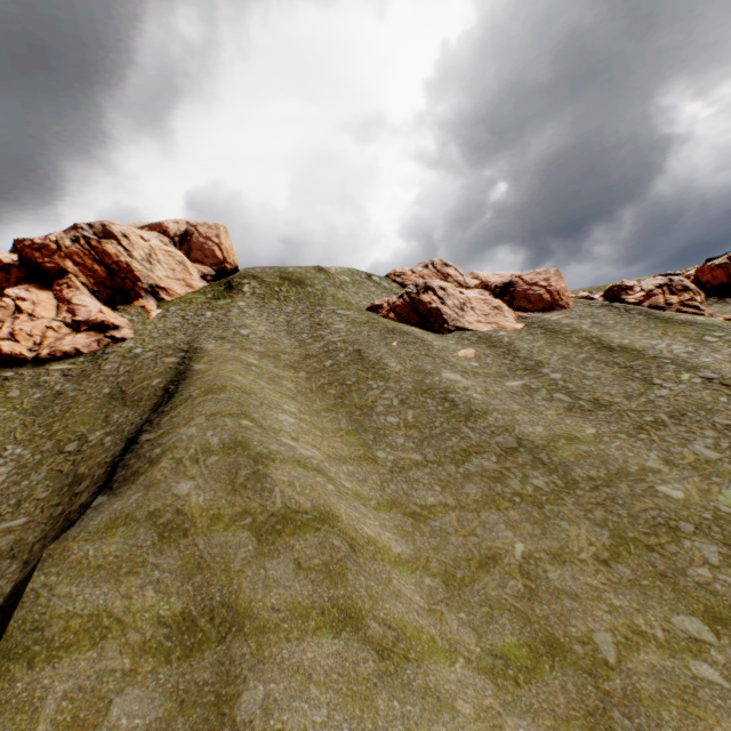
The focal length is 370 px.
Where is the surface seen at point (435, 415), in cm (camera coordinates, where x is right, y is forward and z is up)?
(471, 2448, -333)

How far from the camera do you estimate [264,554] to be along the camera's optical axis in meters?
12.3

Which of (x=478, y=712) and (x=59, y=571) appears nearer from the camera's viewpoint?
(x=478, y=712)

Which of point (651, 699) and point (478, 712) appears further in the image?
point (651, 699)

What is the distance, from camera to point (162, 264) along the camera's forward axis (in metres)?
48.6

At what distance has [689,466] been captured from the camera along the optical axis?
19359 millimetres

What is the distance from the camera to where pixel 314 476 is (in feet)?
52.9

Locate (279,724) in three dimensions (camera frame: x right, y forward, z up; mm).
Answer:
(-1911, 8102, -7962)

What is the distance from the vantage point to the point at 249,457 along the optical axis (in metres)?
15.9

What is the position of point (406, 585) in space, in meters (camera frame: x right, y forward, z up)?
(1.45, 13.10, -7.88)

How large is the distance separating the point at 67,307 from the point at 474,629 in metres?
46.3

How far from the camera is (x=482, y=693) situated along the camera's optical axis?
1034 centimetres

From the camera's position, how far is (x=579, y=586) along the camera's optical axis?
45.8 feet

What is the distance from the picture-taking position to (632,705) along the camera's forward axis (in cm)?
1055

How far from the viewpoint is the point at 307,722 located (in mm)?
8312

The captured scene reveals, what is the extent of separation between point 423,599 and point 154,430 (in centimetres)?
1567

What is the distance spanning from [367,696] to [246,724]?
9.57 ft

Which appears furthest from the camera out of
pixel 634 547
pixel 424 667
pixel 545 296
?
pixel 545 296

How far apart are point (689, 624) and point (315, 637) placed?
512 inches

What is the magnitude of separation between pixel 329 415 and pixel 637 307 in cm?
3741

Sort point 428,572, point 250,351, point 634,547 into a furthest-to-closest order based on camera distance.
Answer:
point 250,351 → point 634,547 → point 428,572

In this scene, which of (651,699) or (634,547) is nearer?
(651,699)

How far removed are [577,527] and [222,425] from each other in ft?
56.6
